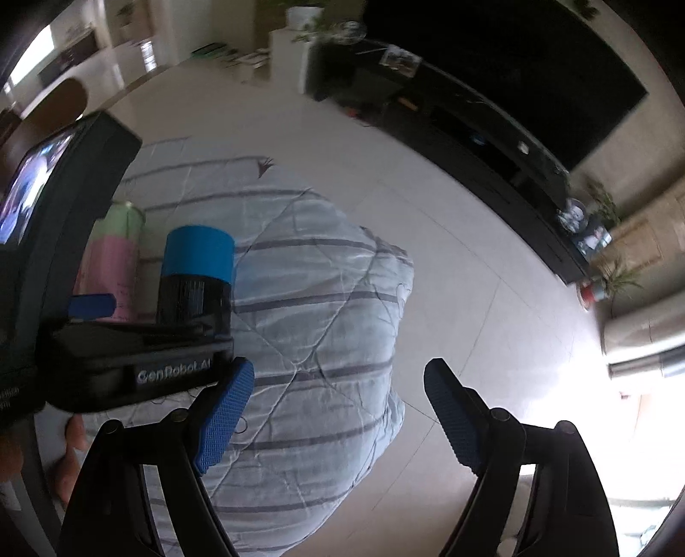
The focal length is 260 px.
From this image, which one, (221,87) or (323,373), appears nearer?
(323,373)

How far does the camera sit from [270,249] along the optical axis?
0.252 meters

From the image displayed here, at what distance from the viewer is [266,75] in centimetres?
133.5

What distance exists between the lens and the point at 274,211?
0.872 feet

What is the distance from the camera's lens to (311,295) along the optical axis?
9.66 inches

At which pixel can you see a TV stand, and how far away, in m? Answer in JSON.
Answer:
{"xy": [471, 120], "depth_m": 0.950}

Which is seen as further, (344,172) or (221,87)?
(221,87)

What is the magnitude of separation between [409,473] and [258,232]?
1056 mm

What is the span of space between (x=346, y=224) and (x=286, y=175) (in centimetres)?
9.4

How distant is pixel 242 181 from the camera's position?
10.65 inches

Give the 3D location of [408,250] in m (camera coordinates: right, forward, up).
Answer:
(0.309, 1.133, 0.194)

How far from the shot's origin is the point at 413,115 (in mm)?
1123

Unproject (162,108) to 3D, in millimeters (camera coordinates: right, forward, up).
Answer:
(-1210, 1172, 1276)

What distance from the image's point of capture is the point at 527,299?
1188 mm

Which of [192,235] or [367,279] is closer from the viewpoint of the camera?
[192,235]

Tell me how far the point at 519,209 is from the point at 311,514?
5.172ft

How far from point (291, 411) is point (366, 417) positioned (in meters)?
0.070

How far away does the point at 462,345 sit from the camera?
41.35 inches
